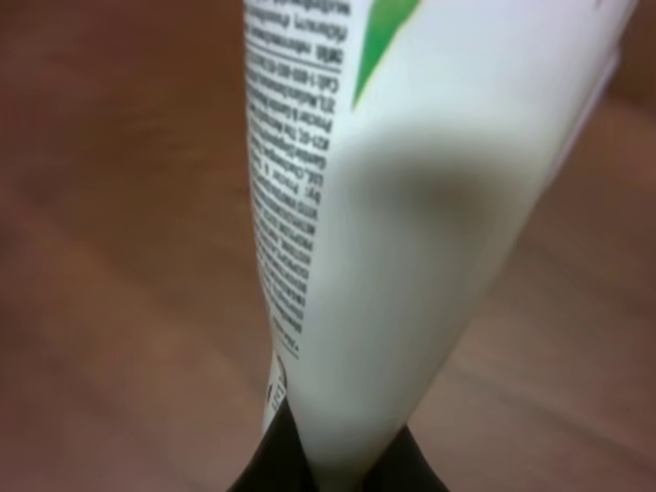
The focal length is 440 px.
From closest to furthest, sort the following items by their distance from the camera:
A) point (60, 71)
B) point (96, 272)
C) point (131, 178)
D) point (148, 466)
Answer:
point (148, 466) → point (96, 272) → point (131, 178) → point (60, 71)

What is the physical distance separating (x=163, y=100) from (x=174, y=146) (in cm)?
5.4

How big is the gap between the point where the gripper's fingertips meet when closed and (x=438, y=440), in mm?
236

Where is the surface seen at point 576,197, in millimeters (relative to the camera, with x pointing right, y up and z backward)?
(196, 38, -343)

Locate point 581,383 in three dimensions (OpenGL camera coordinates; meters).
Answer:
(0.175, -0.095, -0.300)

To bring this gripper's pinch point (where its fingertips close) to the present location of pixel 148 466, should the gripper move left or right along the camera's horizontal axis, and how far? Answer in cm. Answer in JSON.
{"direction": "left", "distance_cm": 12.7}

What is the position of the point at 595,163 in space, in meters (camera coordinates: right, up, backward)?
(0.216, 0.067, -0.351)

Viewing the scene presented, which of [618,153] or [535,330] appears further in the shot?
[618,153]

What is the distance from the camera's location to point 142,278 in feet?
1.17

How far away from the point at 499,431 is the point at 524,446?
0.058 feet

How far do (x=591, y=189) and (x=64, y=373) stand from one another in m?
0.43

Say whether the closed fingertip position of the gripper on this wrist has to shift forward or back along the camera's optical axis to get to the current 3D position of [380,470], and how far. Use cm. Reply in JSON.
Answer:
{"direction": "back", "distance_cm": 3.5}

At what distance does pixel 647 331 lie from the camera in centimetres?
30.6

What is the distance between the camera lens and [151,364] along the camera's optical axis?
0.33m

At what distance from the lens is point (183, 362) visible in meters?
0.33

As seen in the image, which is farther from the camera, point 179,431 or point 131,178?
point 131,178

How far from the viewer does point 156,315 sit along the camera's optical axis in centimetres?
34.6

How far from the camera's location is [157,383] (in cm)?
32.9

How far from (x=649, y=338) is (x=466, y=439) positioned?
14.9cm

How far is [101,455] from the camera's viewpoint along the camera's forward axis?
0.32 m

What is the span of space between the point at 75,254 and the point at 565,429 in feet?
1.29

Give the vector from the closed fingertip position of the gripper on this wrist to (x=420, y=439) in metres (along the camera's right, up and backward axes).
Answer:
(0.061, -0.097, -0.204)

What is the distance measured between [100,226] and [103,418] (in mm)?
154

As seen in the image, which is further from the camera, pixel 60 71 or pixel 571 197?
pixel 60 71

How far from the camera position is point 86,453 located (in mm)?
318

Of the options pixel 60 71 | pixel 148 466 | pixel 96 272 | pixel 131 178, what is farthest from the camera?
pixel 60 71

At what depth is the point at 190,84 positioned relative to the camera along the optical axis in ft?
1.37
